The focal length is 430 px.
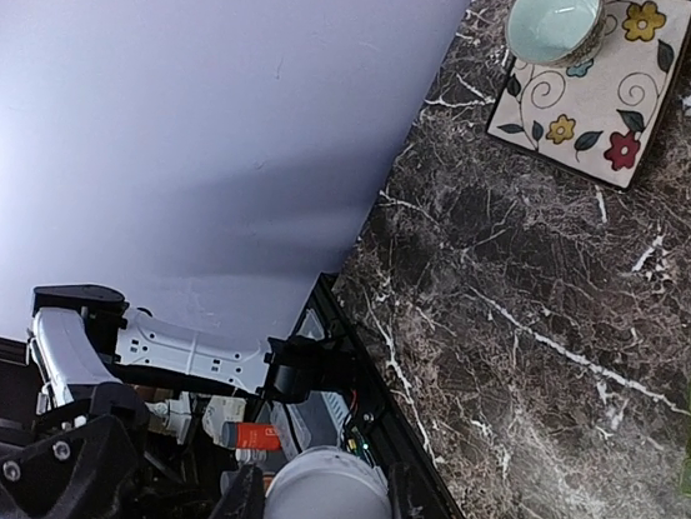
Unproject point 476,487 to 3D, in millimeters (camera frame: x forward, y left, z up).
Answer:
(389, -139, -235)

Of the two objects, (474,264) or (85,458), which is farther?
(474,264)

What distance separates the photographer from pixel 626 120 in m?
0.32

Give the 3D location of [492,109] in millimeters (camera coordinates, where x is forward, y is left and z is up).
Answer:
(467, -176, 177)

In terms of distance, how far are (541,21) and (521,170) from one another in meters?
0.17

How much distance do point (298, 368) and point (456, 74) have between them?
1.516 feet

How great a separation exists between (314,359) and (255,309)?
255 mm

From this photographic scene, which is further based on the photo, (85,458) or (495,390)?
(495,390)

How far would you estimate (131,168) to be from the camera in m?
0.57

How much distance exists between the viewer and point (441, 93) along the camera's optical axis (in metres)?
0.59

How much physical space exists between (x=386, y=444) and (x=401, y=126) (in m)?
0.49

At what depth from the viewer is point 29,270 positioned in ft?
1.88

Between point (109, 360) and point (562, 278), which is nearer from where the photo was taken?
point (562, 278)

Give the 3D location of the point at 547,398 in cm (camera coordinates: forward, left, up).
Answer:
(35.3, -18.9, -12.7)

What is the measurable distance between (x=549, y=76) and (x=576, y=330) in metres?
0.27

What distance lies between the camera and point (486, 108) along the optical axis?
502 mm

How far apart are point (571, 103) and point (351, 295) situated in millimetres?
434

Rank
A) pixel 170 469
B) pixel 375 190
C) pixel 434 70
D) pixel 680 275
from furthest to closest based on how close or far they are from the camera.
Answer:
pixel 170 469, pixel 375 190, pixel 434 70, pixel 680 275

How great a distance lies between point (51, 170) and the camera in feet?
1.71

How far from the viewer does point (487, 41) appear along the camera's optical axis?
0.52 metres

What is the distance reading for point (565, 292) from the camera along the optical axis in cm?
36.5

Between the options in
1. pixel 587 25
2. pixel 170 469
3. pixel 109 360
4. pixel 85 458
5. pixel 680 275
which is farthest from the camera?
pixel 170 469

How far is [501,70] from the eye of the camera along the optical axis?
0.49 meters
